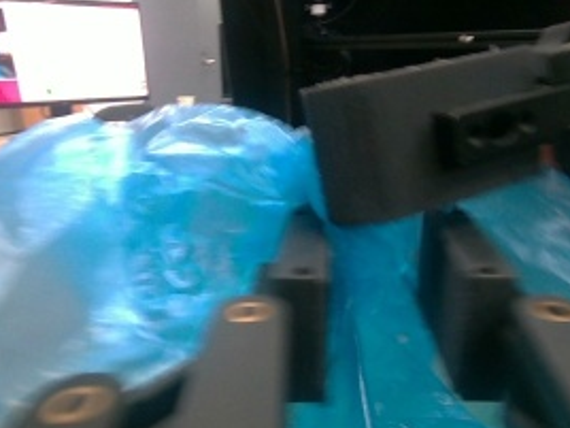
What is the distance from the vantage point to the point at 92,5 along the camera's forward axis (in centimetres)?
167.1

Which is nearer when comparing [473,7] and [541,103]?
[541,103]

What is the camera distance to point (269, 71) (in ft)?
4.712

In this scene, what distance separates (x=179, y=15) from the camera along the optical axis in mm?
4600

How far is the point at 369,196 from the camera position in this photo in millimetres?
77

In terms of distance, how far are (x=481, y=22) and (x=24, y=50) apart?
1.424 metres

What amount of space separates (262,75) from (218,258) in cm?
138.9

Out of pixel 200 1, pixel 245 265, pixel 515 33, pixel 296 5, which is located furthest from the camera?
pixel 200 1

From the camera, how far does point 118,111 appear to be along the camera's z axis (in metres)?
1.920

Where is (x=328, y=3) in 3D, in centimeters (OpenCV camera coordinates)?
(13.6, -64.8, 140.9)

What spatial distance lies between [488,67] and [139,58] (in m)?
1.913

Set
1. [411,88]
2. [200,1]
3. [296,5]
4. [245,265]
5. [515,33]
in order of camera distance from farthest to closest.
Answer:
[200,1], [296,5], [515,33], [245,265], [411,88]

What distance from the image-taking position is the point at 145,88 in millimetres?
1856

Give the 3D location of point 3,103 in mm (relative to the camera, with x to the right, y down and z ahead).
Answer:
(-923, -365, 1604)

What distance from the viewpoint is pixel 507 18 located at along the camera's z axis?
3.379ft

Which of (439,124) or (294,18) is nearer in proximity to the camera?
(439,124)

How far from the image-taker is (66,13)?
5.352 feet

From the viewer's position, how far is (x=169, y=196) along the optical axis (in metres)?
0.116

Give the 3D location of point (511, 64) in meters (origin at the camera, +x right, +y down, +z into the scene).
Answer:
(0.041, -0.027, 0.080)

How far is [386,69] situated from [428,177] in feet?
4.527

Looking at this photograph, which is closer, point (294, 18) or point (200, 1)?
point (294, 18)

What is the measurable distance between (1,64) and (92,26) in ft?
1.050

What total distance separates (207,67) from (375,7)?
378.6 cm
